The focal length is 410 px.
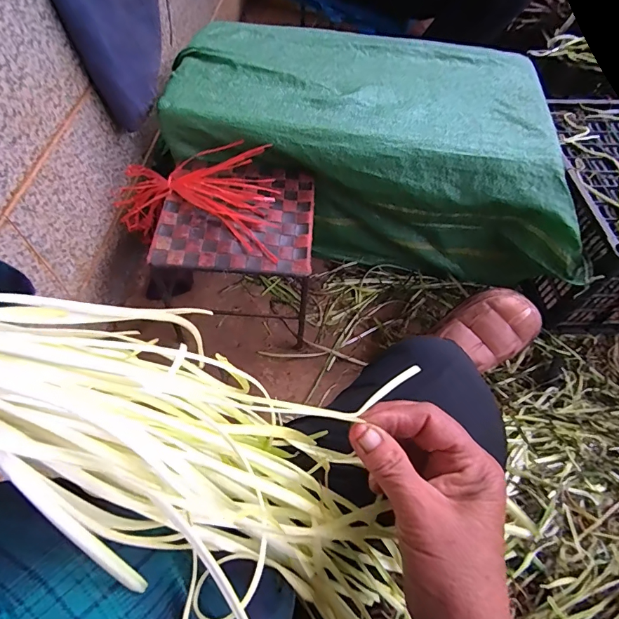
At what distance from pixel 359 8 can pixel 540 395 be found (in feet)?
3.338

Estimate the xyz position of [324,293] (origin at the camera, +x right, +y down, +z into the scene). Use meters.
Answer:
(0.031, -0.034, 0.854)

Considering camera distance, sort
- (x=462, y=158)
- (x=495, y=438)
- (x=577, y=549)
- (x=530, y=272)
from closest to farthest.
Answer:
(x=495, y=438), (x=577, y=549), (x=462, y=158), (x=530, y=272)

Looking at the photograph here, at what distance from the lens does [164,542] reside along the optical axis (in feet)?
0.759

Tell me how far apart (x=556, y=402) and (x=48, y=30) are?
3.109 feet

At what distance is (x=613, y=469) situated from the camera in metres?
0.550

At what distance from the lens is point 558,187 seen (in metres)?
0.643

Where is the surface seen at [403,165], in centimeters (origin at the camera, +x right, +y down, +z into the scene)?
(14.8, -22.7, 64.6)

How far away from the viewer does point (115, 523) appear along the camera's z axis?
0.215 meters

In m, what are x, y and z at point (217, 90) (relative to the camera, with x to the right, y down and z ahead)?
(-0.153, -0.365, 0.683)

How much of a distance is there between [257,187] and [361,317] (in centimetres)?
33.3

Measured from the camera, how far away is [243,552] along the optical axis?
247mm

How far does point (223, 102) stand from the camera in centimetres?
66.9

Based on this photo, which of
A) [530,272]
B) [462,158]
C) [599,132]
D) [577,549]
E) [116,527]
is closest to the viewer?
[116,527]

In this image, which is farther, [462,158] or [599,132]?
[599,132]

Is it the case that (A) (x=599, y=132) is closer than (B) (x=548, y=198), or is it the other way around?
(B) (x=548, y=198)

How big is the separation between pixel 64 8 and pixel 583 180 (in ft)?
2.854

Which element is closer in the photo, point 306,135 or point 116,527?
point 116,527

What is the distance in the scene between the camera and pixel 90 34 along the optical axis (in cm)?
57.9

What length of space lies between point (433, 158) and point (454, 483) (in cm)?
54.6

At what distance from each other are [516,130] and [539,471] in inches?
20.69

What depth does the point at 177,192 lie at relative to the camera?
2.135ft

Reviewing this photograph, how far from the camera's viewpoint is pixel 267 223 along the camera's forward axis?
0.644 metres
